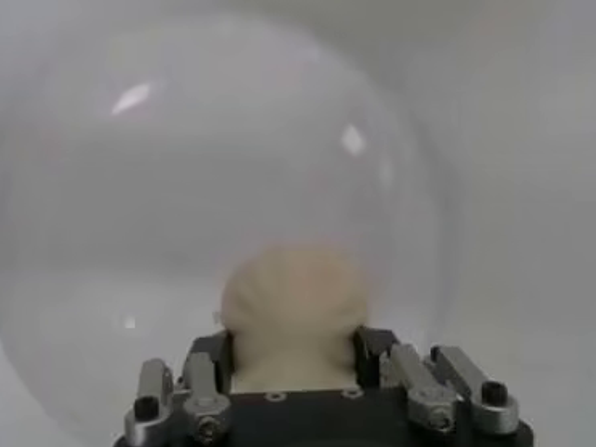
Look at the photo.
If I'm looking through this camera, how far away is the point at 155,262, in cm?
Around 37.1 centimeters.
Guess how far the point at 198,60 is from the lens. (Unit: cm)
Around 36.8 centimeters.
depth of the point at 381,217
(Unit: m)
Roughly 0.406 meters.
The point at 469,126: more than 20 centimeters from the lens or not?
Yep.
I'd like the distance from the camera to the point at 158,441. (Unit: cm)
It's roughly 13.9 centimeters from the lens.
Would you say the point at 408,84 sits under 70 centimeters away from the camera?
Yep.
